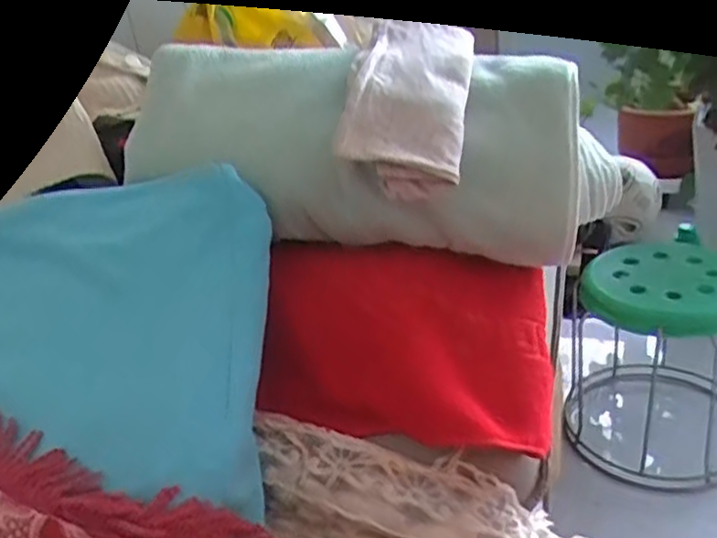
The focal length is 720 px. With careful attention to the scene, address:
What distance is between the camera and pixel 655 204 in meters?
2.006

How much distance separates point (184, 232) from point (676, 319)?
0.790 m

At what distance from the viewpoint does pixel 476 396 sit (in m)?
0.473

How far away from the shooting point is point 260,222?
1.705 ft

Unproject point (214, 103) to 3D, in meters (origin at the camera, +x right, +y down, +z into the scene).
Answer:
(-0.116, -0.133, 0.580)

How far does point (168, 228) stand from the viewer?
49.6cm

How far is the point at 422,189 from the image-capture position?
505 millimetres

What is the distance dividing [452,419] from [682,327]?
0.707 metres

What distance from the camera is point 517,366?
1.613ft

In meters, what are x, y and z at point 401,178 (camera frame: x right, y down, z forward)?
(0.030, -0.063, 0.506)

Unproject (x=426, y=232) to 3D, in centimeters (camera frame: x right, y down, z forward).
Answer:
(5.0, -2.7, 53.0)

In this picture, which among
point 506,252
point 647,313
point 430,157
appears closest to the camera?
point 430,157

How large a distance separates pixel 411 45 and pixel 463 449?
0.338 m

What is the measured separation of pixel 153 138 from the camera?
1.881 feet

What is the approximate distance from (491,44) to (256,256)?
1114 mm

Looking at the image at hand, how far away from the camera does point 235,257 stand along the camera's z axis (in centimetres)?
50.0

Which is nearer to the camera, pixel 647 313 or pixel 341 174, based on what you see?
pixel 341 174

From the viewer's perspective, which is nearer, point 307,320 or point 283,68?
point 307,320

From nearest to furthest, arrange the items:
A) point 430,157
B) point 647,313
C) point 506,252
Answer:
point 430,157 < point 506,252 < point 647,313

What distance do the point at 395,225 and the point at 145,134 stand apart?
0.217 metres

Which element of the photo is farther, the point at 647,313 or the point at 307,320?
the point at 647,313

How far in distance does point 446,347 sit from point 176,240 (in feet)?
0.657

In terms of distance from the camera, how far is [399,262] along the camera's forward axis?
20.42 inches
